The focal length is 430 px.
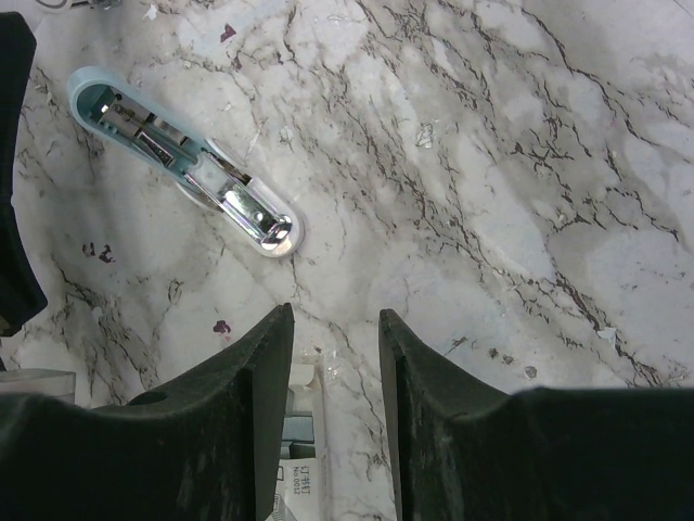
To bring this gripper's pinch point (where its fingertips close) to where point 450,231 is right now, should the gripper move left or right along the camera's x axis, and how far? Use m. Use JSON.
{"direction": "right", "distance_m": 0.053}

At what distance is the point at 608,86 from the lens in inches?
7.34

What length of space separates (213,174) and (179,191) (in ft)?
0.118

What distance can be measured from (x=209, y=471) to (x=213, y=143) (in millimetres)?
162

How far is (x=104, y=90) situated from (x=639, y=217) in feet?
0.746

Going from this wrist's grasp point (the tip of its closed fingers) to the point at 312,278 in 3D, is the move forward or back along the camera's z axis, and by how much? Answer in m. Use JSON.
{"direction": "forward", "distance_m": 0.066}

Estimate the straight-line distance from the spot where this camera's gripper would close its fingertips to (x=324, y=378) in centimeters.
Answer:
7.8

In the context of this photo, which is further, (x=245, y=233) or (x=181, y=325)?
(x=181, y=325)

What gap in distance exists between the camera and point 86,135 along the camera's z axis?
0.235 metres

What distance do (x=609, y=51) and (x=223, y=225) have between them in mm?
199

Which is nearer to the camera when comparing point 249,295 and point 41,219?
point 249,295

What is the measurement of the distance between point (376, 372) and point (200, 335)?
0.096m

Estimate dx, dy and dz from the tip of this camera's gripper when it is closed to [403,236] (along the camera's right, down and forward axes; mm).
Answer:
(32, -33, 57)

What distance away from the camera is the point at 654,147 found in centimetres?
18.4

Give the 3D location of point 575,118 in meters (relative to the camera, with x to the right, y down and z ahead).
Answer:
(0.101, -0.065, 0.190)

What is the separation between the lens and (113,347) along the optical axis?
238mm

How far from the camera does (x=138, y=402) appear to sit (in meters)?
0.073

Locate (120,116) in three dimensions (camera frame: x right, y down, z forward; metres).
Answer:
(-0.091, -0.058, 0.168)

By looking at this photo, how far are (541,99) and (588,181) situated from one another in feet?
0.141

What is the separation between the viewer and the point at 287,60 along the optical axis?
212 millimetres

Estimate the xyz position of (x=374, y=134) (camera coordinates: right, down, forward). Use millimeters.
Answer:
(12, -63, 206)

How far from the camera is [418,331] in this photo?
206 millimetres

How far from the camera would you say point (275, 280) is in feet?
0.717

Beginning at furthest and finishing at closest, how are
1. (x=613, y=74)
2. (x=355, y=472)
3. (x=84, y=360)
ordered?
(x=84, y=360) > (x=355, y=472) > (x=613, y=74)

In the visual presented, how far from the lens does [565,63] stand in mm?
189

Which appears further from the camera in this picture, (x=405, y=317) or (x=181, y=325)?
(x=181, y=325)

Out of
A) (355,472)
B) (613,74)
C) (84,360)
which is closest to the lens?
(613,74)
